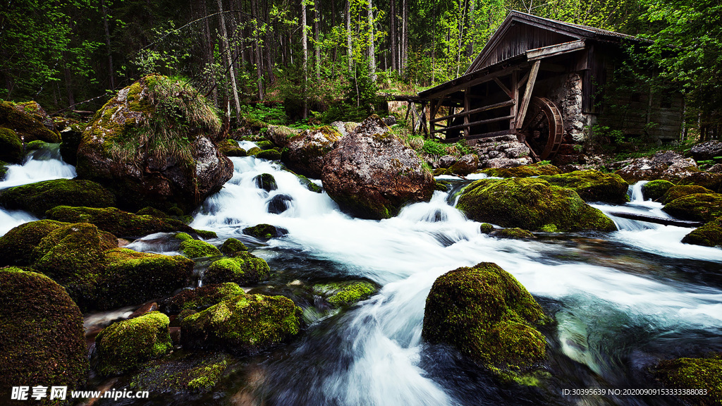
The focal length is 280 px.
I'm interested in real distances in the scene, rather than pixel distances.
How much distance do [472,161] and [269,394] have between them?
39.9 feet

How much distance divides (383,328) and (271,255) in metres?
2.72

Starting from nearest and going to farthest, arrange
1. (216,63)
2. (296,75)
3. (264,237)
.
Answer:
(216,63) < (264,237) < (296,75)

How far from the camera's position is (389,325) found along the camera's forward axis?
311 cm

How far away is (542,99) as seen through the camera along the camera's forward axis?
542 inches

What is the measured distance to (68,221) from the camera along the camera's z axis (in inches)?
168

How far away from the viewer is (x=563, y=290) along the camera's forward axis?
3.60m

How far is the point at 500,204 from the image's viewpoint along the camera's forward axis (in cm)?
662

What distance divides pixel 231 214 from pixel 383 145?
447cm

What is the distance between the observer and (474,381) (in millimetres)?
2100

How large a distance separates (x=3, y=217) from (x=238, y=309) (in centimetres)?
551

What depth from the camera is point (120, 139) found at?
5.91 metres

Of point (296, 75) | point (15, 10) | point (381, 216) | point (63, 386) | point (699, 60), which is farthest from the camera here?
point (296, 75)

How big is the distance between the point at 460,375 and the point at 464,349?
190 millimetres

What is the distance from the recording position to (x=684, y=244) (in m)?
5.06

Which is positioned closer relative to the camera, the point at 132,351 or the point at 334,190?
the point at 132,351

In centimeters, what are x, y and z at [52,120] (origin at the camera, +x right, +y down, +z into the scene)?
(-1084, -291, 989)

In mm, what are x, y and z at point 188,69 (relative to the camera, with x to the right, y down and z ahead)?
(-3056, -2368, 4988)

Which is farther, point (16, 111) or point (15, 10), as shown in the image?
point (15, 10)

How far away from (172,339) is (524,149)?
14270mm

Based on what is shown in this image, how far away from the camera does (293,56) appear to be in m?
24.5

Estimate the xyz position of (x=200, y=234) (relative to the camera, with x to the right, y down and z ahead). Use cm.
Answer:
(-309, 60, 542)

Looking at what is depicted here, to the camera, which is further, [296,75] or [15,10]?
[296,75]
